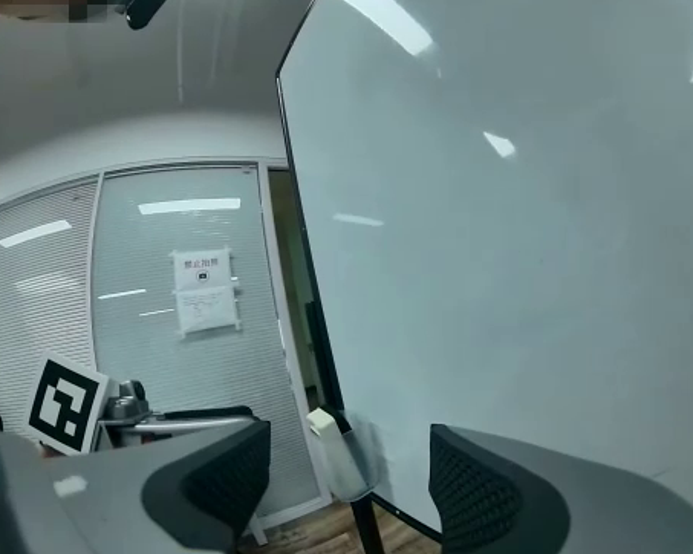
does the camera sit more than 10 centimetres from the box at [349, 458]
yes
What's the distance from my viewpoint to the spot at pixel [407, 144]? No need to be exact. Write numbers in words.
nineteen centimetres
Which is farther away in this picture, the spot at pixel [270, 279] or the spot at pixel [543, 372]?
the spot at pixel [270, 279]
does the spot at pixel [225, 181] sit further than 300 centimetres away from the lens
no
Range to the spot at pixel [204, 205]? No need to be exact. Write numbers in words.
one hundred twenty-nine centimetres
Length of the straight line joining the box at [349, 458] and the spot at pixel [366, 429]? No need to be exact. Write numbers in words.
four centimetres
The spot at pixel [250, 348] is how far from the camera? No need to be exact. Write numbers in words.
one hundred seventeen centimetres
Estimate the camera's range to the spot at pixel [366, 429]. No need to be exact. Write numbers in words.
twenty-four centimetres
